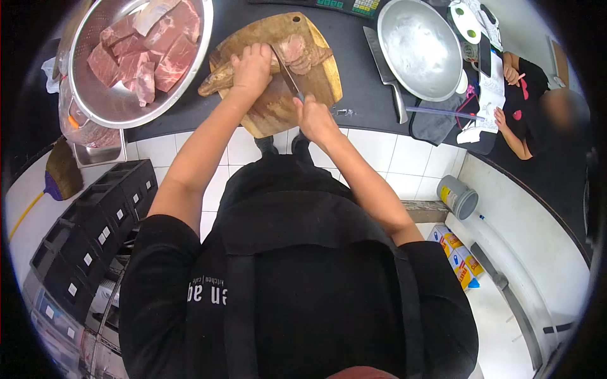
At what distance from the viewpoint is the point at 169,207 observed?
20.3cm

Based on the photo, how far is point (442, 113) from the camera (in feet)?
1.58

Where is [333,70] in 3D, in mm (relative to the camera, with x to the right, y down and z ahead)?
(75, -317, 401)

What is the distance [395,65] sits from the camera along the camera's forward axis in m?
0.41

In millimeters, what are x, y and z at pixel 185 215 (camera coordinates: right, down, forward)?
(-151, 23, 216)

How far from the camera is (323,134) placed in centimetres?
33.4

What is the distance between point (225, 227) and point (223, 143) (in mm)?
164

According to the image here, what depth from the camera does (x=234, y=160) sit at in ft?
4.21

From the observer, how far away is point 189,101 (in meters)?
0.42

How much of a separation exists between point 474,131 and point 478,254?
1.28 metres

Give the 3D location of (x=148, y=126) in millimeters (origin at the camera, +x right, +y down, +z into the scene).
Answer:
(-459, -213, 414)

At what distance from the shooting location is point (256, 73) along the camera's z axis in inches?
12.40

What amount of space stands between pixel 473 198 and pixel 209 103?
6.808 feet

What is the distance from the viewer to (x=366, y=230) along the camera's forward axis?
0.20 meters

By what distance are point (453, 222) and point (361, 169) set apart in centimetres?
178.9

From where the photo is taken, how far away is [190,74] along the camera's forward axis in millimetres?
272

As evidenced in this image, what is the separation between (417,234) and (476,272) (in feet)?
5.23

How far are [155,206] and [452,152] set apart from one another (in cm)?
217.4
